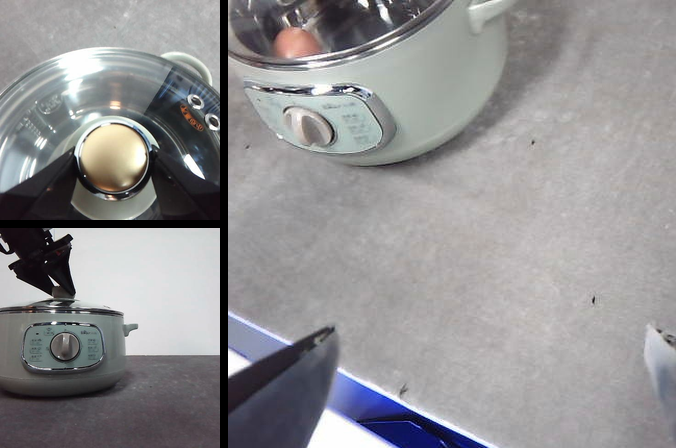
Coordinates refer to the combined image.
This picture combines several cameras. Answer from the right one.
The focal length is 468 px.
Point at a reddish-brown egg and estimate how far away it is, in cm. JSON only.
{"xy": [294, 43], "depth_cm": 41.4}
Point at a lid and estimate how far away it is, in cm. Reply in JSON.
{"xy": [349, 25], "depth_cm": 45.8}
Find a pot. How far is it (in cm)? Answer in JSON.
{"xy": [432, 84], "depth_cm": 36.9}
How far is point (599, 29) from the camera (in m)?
0.49
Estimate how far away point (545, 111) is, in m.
0.45
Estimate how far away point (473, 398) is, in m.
0.34
